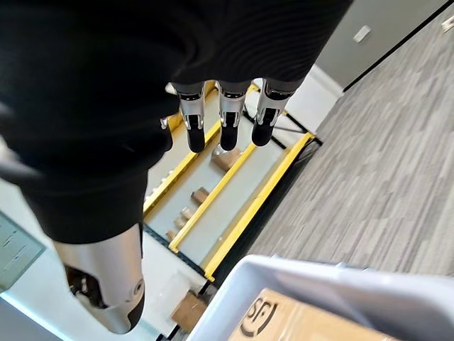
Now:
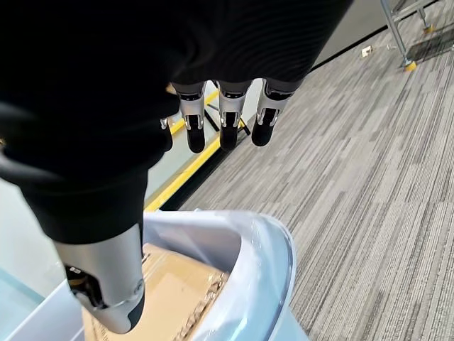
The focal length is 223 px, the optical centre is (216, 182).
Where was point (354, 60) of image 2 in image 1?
[435, 36]
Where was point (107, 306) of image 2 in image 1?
on the gripper
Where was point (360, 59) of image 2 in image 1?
[442, 33]
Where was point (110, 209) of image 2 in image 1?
on the gripper
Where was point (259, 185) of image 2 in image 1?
[352, 199]
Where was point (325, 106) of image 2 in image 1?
[414, 95]
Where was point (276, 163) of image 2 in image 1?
[367, 171]
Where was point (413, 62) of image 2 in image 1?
out of view
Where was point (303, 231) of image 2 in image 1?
[433, 252]
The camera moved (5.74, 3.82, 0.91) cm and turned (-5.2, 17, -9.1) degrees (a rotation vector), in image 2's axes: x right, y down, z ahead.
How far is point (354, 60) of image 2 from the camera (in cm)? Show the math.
Same point in image 1: (435, 36)
Lens distortion: small
With the camera's turn undone = (435, 36) rotated by (5.2, -17, 9.1) degrees = (356, 68)
Shift in y = 68 − 60 = 8 px, too small to triangulate
Estimated depth ≈ 180.8 cm
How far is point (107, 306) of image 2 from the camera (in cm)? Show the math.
Same point in image 1: it moves with the camera, so can't triangulate
Estimated depth ≈ 7.6 cm
